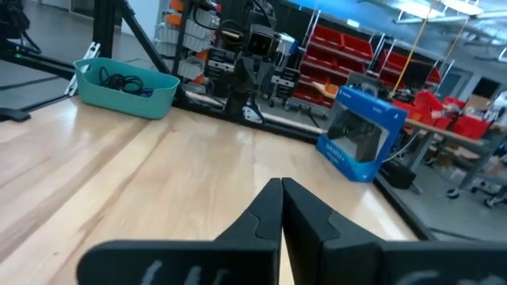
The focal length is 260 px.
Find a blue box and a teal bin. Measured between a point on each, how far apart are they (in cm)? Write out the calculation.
Blue box: pixel (367, 121), depth ≈ 55.3 cm
Teal bin: pixel (152, 107), depth ≈ 53.8 cm
Gap in the image plane ≈ 45.8 cm
Depth gap = 55.3 - 53.8 = 1.5 cm
Total distance = sqrt(gap in the image plane^2 + depth gap^2) = sqrt(45.8^2 + 1.5^2) = 45.8 cm
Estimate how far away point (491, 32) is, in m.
4.094
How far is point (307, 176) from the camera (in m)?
0.526
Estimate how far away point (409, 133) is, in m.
3.329
